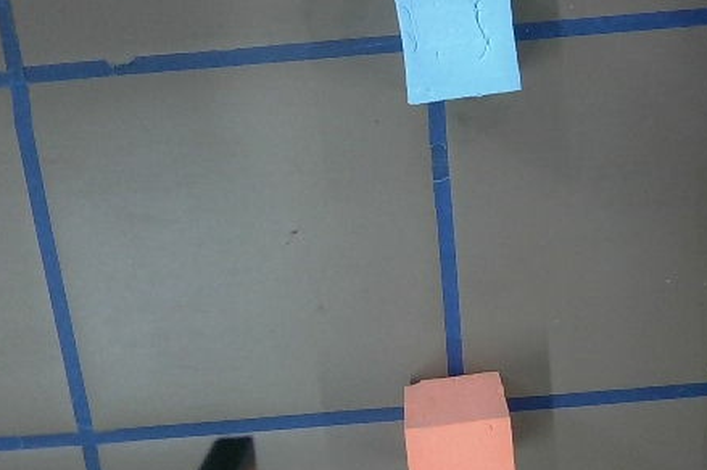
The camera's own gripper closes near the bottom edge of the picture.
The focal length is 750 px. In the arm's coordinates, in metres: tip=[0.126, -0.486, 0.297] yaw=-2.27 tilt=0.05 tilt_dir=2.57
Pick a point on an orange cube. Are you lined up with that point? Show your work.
Orange cube: pixel (458, 417)
Spot straight below the gripper: (441, 195)
Gap right in the image ≈ 0.006 m
Gap up in the image ≈ -0.123 m
Image right, in the arm's axes = (cos(yaw), sin(yaw)) = (cos(-2.27), sin(-2.27)) = (-0.644, -0.765)
Image up, in the arm's axes = (-sin(yaw), cos(yaw)) = (0.765, -0.644)
Move = gap right × image right + gap up × image up = 0.006 × (-0.644, -0.765) + (-0.123) × (0.765, -0.644) = (-0.098, 0.075) m
Target = tip + move = (0.126, -0.486) + (-0.098, 0.075) = (0.028, -0.411) m
Distance to move = √((-0.098)² + 0.075²) = 0.123 m
Lined up (within 0.02 m)? 0.123 ≥ 0.02, so no
